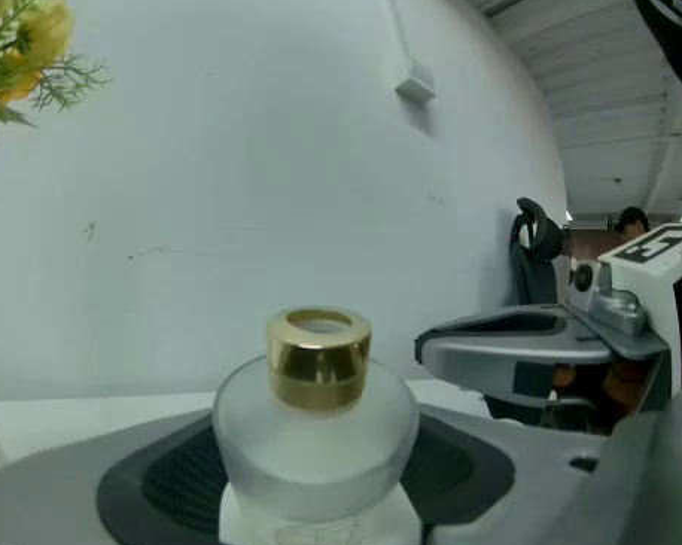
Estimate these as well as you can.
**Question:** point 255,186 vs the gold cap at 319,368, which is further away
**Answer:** point 255,186

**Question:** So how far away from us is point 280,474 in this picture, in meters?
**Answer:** roughly 0.046 m

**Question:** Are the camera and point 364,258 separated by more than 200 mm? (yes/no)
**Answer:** yes

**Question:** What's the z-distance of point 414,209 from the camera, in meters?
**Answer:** roughly 0.395 m

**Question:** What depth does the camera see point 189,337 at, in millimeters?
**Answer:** roughly 218 mm

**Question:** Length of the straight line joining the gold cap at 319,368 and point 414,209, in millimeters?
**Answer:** roughly 393 mm

